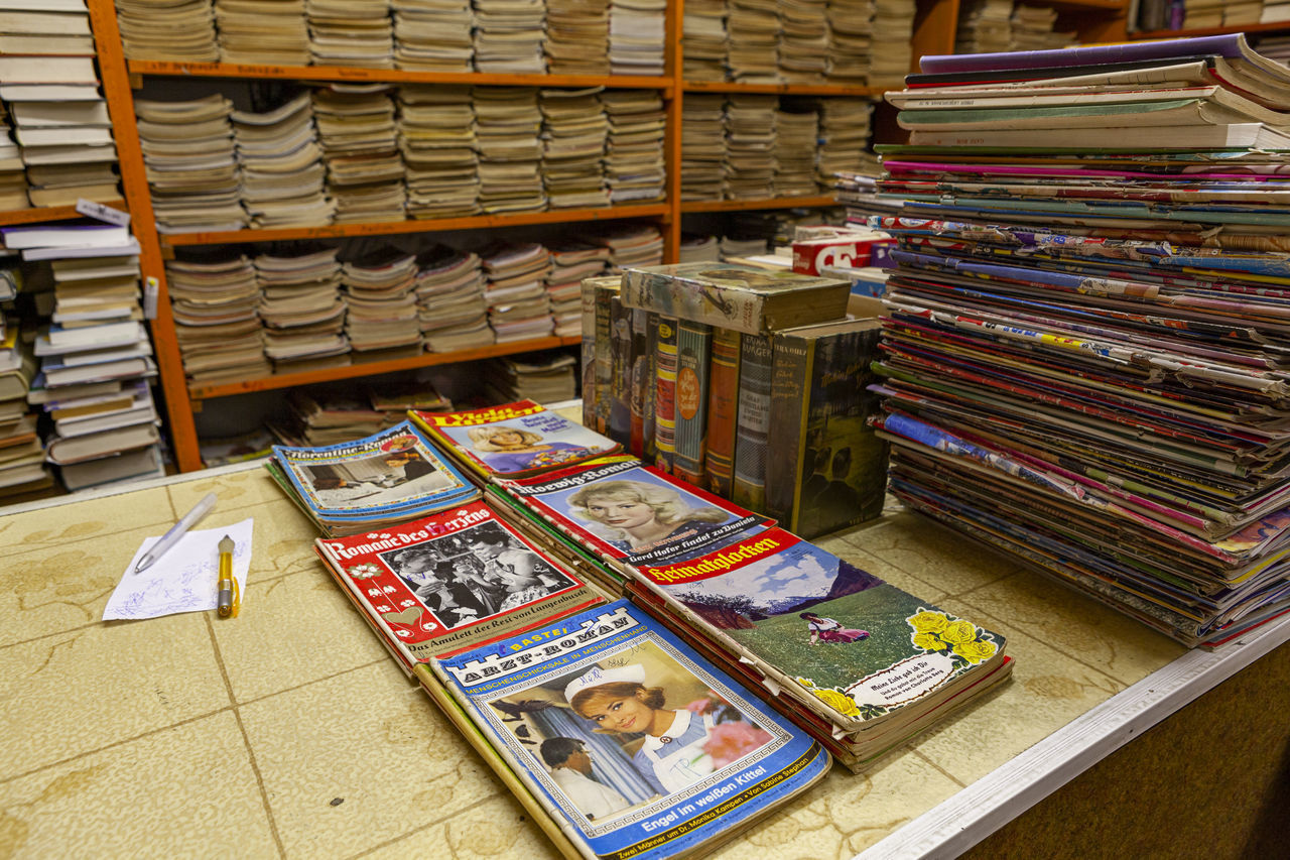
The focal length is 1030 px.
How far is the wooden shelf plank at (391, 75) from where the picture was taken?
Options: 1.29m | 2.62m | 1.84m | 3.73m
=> 1.84m
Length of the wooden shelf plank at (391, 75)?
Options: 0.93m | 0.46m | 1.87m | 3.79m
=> 0.93m
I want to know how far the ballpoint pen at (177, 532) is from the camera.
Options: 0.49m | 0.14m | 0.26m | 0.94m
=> 0.94m
